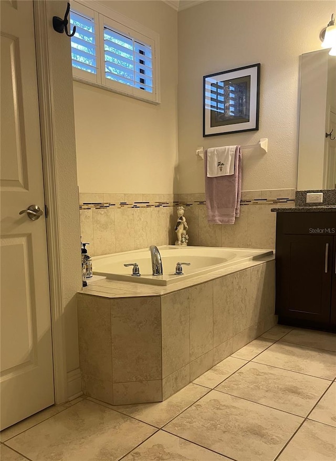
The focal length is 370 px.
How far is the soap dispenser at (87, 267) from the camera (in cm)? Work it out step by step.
Opposite edges: (85, 242), (86, 286)
True size ≈ 24.3 cm
Size in pixels = √((86 - 85)² + (286 - 242)²) = 44 px
Depth = focal length × true size / size in pixels = 370 × 24.3 / 44 = 204.3 cm
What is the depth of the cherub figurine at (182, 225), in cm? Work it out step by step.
Opposite edges: (181, 206), (181, 245)
True size ≈ 37.7 cm
Size in pixels = 245 - 206 = 39 px
Depth = focal length × true size / size in pixels = 370 × 37.7 / 39 = 357.7 cm
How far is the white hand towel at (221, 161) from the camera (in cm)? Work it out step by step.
Opposite edges: (221, 146), (221, 176)
True size ≈ 26.7 cm
Size in pixels = 176 - 146 = 30 px
Depth = focal length × true size / size in pixels = 370 × 26.7 / 30 = 329.3 cm
